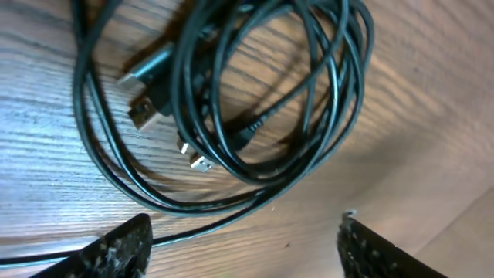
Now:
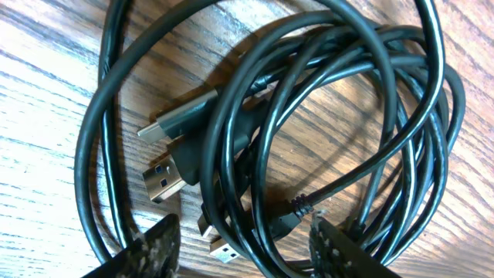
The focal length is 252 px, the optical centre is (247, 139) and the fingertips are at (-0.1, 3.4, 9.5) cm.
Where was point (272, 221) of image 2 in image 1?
[233, 136]
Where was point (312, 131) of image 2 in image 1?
[256, 64]
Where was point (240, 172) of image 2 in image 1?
[201, 104]
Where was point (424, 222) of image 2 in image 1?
[350, 124]
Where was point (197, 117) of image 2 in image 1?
[161, 65]
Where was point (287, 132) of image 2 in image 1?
[236, 67]
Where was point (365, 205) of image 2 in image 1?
[305, 117]
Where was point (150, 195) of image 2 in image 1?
[137, 129]
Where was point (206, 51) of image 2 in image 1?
[158, 8]
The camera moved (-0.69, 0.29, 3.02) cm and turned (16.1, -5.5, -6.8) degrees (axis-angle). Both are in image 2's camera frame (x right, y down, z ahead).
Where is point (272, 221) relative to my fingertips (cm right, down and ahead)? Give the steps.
In image 1: (233, 136)
Lens distortion: small
Corrected for the turn = (233, 136) rotated by (-16.1, 5.5, 6.8) degrees = (253, 208)
Disparity in x = 253 - 272 = -19 px
Pixels from centre = 253 - 247 = 6 px
Depth = (focal length * move right - pixels from centre * move ahead) / disparity = (252 * (-0.69) - 6 * 3.02) / (-19) = (-173.88 - 18.12) / (-19) = -192 / (-19) = 10.1 cm
Right of the camera = (x - centre x) * depth / focal length = (272 - 247) * 10.1 / 252 = 1.0 cm
Down from the camera = (y - centre y) * depth / focal length = (221 - 139) * 10.1 / 252 = 3.3 cm
From the fingertips = (right, down, depth) - fingertips = (1.0, 3.3, 10.1) - (-0.1, 3.4, 9.5) = (1.1, -0.1, 0.6) cm
Between the fingers? maybe
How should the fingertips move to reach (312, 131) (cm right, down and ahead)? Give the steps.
In image 1: (256, 64)
Lens distortion: small
Corrected for the turn = (256, 64) rotated by (-16.1, 5.5, 6.8) degrees = (284, 139)
Disparity in x = 284 - 312 = -28 px
Pixels from centre = 284 - 247 = 37 px
Depth = (focal length * move right - pixels from centre * move ahead) / disparity = (252 * (-0.69) - 37 * 3.02) / (-28) = (-173.88 - 111.74) / (-28) = -285.62 / (-28) = 10.2 cm
Right of the camera = (x - centre x) * depth / focal length = (312 - 247) * 10.2 / 252 = 2.6 cm
Down from the camera = (y - centre y) * depth / focal length = (131 - 139) * 10.2 / 252 = -0.3 cm
From the fingertips = (right, down, depth) - fingertips = (2.6, -0.3, 10.2) - (-0.1, 3.4, 9.5) = (2.7, -3.7, 0.7) cm
Between the fingers? no
